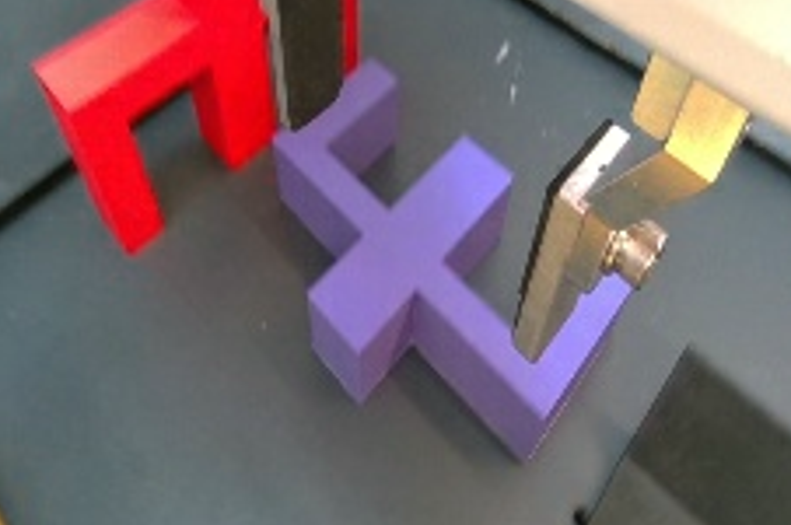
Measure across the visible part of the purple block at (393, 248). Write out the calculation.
True size ≈ 15.4 cm
Edges: (279, 137), (558, 407)
Size in the image = √((558 - 279)² + (407 - 137)²) = 388 px
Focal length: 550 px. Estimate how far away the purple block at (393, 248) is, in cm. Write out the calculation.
Depth = focal length · true size / size in the image = 550 · 15.4 / 388 = 21.8 cm
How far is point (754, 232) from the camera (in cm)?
27.9
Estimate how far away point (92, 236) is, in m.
0.27
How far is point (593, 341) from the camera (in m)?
0.21
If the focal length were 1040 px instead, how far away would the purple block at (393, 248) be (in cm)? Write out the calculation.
Depth = focal length · true size / size in the image = 1040 · 15.4 / 388 = 41.3 cm
